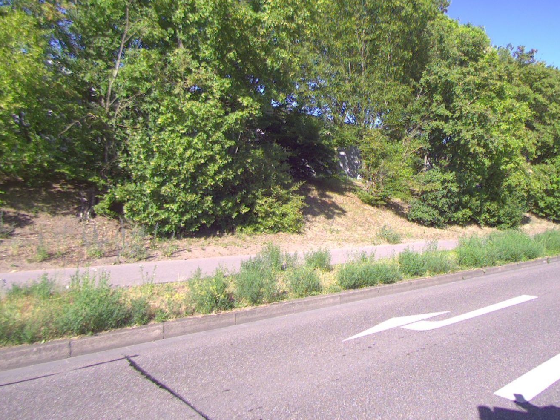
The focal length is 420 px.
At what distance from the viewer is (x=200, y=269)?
25.7 ft

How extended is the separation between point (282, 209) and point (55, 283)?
777cm

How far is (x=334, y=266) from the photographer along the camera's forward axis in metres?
9.14

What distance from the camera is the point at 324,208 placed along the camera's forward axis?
16.2 metres

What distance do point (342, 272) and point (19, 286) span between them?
16.0ft

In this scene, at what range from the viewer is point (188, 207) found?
10.4m

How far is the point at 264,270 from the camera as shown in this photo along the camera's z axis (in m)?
7.66

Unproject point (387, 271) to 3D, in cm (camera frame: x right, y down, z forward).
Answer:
(199, 111, 778)

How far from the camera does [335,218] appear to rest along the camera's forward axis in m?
15.6

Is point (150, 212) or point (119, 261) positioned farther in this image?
point (150, 212)

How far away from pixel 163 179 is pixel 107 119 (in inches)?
125

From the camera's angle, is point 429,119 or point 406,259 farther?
point 429,119

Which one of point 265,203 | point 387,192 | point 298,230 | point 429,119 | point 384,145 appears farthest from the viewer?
point 384,145

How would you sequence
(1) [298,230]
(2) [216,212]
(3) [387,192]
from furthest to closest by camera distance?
(3) [387,192]
(1) [298,230]
(2) [216,212]

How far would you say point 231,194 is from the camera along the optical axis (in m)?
12.6

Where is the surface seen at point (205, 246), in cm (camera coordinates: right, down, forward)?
(-183, 87, 1046)

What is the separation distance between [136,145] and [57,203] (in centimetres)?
258

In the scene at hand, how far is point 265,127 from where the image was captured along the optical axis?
1833 centimetres

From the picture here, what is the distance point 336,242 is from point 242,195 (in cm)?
327

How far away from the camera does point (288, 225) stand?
13.3 metres

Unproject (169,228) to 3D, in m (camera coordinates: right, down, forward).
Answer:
(-2.71, 0.43, 10.48)

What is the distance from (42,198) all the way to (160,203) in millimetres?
2922

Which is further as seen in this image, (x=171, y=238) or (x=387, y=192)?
(x=387, y=192)
